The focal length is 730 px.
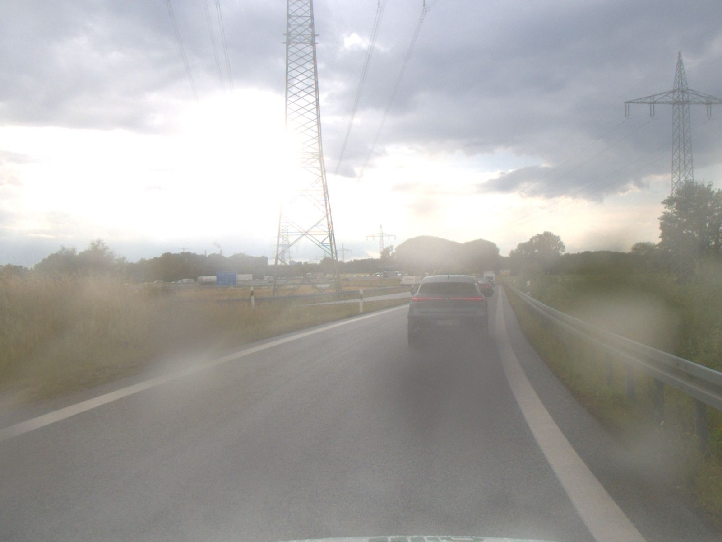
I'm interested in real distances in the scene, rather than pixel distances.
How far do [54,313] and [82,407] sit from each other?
914 cm

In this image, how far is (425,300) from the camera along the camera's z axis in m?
14.8

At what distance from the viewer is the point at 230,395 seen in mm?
9151

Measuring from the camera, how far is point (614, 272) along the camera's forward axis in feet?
78.3

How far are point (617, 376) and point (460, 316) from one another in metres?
4.16

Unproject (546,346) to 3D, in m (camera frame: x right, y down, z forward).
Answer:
(3.71, 1.45, 14.49)

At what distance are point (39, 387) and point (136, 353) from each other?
570 cm

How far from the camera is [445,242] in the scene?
14.8 m

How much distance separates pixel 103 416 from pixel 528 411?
15.2 ft

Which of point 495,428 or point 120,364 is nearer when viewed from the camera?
point 495,428

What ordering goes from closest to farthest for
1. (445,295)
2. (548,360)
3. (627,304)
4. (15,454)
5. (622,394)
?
(15,454)
(622,394)
(548,360)
(445,295)
(627,304)

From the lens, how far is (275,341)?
16.8 metres

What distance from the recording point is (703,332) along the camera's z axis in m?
15.0

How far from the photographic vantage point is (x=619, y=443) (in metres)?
6.85

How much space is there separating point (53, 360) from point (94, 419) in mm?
7633

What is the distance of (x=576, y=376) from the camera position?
10.9 meters

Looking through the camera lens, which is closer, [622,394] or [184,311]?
[622,394]

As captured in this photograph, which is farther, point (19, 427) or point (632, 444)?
point (19, 427)

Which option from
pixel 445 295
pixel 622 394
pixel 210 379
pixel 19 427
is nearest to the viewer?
pixel 19 427

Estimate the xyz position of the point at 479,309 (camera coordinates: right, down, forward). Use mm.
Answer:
(2403, 730, 14640)

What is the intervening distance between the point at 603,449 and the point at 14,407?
6420mm

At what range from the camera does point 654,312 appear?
16.5 m

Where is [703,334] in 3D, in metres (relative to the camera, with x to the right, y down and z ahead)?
(7.14, 1.27, 14.96)
